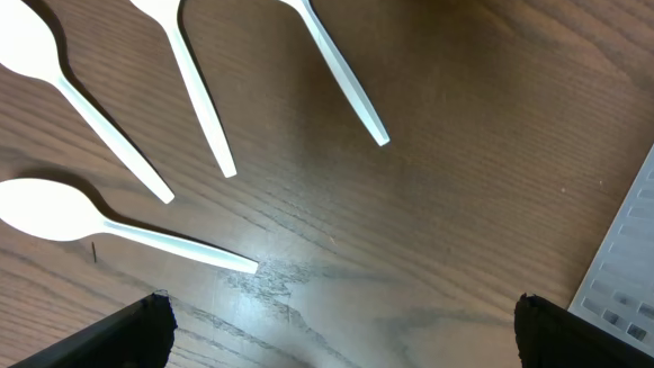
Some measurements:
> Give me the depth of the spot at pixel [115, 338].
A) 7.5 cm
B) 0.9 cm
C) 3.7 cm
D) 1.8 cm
A
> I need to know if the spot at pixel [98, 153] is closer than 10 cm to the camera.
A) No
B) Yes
A
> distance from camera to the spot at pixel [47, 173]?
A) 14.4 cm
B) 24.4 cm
B
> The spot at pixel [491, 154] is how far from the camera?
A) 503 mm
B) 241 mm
B
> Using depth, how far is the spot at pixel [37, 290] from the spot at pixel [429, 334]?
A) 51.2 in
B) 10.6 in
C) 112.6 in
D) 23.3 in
B
